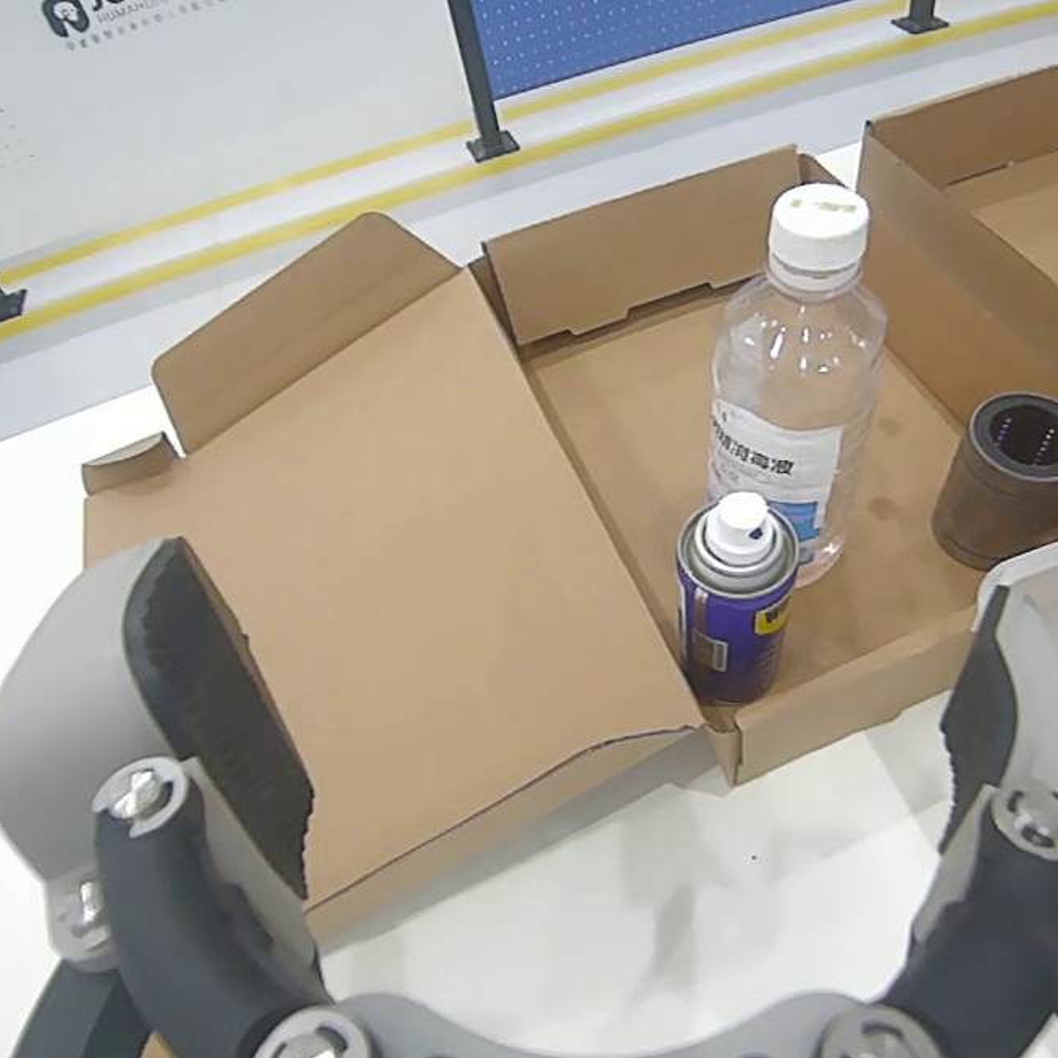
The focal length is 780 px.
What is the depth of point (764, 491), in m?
0.31
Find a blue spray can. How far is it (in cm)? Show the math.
Pixel: (735, 606)
Endpoints: (679, 599), (790, 599)
Size in pixels = 790 − 679 = 111 px
True size ≈ 4.0 cm
Depth = focal length × true size / size in pixels = 780 × 4.0 / 111 = 28.1 cm
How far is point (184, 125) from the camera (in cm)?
198.5
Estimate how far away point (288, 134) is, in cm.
209.3
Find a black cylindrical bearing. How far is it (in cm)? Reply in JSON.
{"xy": [1008, 469], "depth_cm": 31.4}
